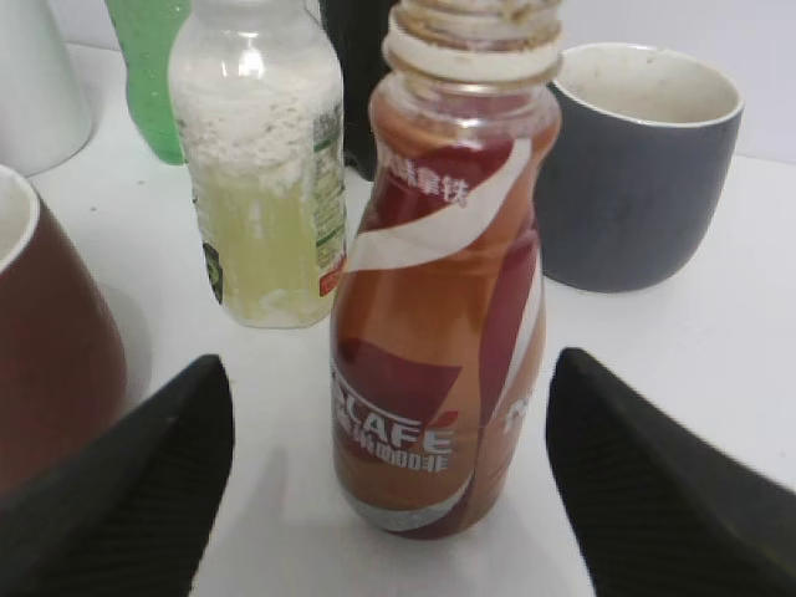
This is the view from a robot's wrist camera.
Query: Sideways distance, fingertips to the red mug at <62, 353>, in millimetres?
Result: 90 to the left
Query: the depth at the red mug at <62, 353>, in millimetres? Digits only.
Result: 169
